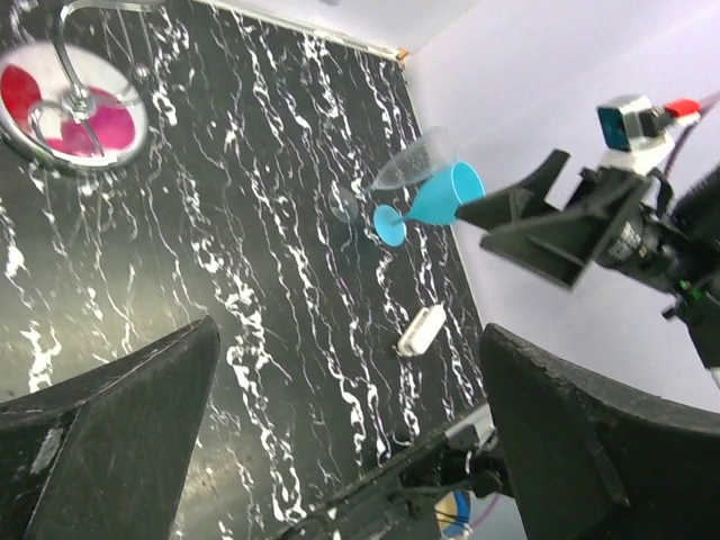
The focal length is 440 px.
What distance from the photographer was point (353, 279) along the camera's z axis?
2.210 ft

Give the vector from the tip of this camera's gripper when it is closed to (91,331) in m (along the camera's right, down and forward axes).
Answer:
(-0.249, 0.037, 0.272)

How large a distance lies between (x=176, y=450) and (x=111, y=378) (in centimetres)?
3.3

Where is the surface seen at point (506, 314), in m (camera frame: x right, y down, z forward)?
(0.311, 0.083, 0.885)

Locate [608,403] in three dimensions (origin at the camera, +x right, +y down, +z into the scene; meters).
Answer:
(0.047, 0.024, 0.080)

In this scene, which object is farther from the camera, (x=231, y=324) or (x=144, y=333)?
(x=231, y=324)

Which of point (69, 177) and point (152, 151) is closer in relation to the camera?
point (69, 177)

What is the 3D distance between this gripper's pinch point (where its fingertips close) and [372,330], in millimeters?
527

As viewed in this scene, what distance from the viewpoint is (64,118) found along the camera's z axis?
43.5cm

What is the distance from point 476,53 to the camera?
0.871 metres

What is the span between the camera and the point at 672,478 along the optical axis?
5.9 cm

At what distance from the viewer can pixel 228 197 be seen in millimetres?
564

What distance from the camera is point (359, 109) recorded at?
0.795 m

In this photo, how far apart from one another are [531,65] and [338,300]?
1.855 feet

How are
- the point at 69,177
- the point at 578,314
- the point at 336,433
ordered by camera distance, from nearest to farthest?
the point at 69,177
the point at 336,433
the point at 578,314

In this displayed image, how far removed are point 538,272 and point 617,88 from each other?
0.535 meters

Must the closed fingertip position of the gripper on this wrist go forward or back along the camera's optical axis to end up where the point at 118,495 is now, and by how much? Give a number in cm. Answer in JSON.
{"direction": "back", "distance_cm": 6.1}

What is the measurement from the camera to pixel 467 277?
88.4 cm

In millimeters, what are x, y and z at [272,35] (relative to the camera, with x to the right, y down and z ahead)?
(-126, -380, 699)

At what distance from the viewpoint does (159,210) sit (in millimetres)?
498

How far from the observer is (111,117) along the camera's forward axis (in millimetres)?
468

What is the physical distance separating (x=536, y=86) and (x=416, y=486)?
27.96 inches

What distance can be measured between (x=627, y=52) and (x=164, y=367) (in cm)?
83.4

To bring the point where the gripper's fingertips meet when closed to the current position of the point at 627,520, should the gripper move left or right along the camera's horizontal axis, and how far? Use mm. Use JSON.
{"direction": "right", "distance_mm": 46}

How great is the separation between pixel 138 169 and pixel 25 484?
1.625 feet

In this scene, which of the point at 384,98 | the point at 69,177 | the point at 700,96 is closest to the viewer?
the point at 69,177
